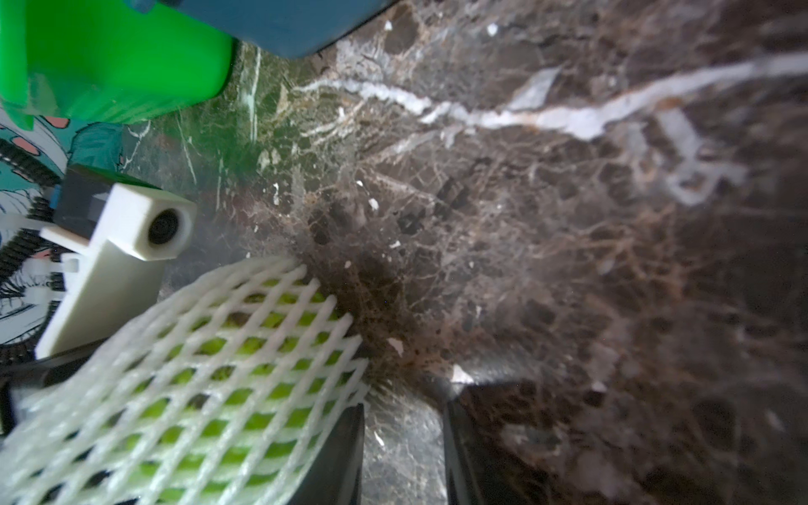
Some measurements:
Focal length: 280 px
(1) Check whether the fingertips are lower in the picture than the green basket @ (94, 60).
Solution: yes
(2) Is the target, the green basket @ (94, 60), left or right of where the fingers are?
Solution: left
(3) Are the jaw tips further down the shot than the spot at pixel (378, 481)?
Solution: no
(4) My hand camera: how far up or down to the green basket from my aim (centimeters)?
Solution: up by 10.9
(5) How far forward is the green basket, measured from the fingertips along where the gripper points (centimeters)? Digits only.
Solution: 11.4
